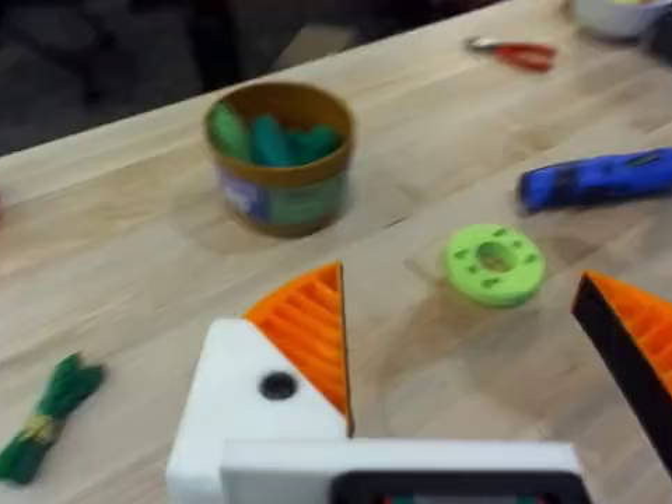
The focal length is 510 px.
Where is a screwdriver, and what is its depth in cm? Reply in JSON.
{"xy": [602, 179], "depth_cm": 52.5}
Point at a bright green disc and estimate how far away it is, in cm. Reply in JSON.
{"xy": [493, 258], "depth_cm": 49.2}
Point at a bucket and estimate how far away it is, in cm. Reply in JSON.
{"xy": [284, 198], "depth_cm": 45.4}
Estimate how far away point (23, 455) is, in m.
0.35
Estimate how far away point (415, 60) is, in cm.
73.6
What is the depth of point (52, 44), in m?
2.51
